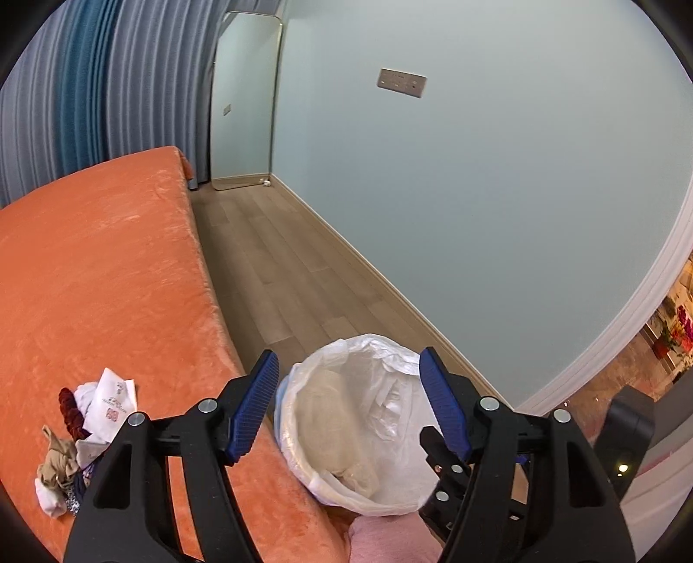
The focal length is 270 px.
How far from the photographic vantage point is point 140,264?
439 mm

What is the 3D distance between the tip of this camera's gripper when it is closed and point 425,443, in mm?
94

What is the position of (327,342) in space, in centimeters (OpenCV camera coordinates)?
(-7.7, 23.4, 100.7)

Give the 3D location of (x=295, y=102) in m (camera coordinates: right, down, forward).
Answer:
(-0.344, -1.184, 1.452)

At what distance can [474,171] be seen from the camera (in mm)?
756

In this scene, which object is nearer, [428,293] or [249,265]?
[428,293]

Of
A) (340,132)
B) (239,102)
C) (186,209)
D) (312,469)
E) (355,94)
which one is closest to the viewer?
(312,469)

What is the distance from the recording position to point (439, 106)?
761mm

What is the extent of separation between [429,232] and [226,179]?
165.2 centimetres

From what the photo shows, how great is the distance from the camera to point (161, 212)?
0.59 m

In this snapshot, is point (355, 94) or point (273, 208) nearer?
point (355, 94)

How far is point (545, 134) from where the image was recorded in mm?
519

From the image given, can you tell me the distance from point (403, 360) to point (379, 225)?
2.946ft

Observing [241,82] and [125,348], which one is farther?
[241,82]

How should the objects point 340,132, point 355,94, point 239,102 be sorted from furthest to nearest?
point 239,102, point 340,132, point 355,94

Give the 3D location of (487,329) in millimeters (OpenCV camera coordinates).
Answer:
(516, 177, 878)

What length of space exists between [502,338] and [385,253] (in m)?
0.64

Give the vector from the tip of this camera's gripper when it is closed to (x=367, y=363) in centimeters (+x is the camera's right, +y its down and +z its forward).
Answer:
(3.1, 9.0, 26.7)

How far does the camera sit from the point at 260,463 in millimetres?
253

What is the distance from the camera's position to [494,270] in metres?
0.81

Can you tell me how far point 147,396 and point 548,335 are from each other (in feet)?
3.35

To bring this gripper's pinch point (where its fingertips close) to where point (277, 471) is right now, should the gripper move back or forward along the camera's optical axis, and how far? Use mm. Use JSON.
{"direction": "forward", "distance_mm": 123}

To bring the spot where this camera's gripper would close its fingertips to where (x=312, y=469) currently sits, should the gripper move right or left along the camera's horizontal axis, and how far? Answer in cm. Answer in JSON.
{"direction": "left", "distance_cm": 3.8}

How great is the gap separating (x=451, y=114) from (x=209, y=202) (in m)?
1.58

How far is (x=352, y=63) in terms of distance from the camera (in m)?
0.98

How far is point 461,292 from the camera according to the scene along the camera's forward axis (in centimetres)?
93.7

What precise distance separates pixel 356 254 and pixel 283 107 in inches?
48.61
